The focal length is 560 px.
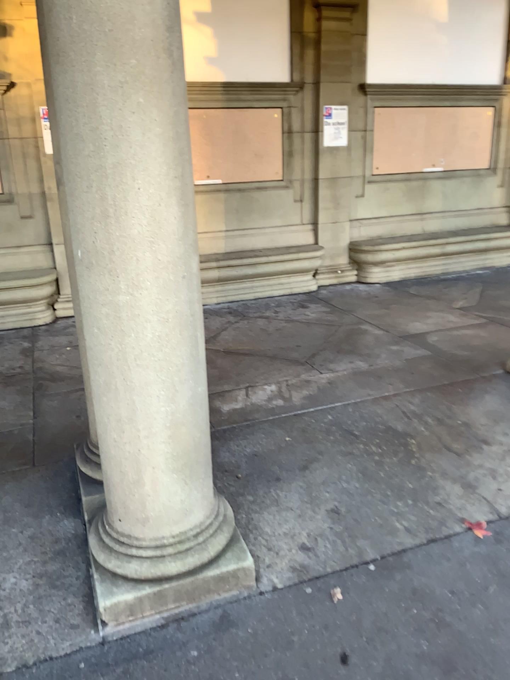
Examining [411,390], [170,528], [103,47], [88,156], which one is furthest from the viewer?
[411,390]

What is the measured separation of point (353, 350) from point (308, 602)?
2.65 meters

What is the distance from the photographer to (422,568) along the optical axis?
2.20 meters

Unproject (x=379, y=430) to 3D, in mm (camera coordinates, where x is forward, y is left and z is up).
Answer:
(3246, -728, -565)

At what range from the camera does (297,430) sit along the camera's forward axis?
10.8 ft

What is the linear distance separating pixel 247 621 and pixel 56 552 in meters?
0.88

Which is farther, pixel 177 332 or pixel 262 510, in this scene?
pixel 262 510

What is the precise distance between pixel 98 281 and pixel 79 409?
207cm

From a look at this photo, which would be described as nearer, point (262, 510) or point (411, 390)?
point (262, 510)

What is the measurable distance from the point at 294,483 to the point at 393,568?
68cm

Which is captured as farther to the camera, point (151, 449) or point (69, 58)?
point (151, 449)

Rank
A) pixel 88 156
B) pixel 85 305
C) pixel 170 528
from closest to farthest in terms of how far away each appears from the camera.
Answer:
pixel 88 156 → pixel 85 305 → pixel 170 528

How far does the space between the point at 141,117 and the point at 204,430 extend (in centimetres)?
107

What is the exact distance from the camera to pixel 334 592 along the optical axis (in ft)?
6.87

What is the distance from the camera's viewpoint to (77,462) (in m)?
2.71

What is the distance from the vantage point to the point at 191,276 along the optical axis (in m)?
1.87

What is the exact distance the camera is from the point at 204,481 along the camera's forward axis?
208 centimetres

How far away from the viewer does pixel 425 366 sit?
4.11 meters

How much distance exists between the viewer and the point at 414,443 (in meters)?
3.09

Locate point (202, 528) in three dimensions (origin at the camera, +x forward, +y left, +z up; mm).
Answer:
(2094, 194, -731)

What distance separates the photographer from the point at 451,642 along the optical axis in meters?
1.87

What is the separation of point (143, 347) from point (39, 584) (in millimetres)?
1100

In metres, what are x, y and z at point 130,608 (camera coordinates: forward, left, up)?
(2.01, 0.44, -0.99)
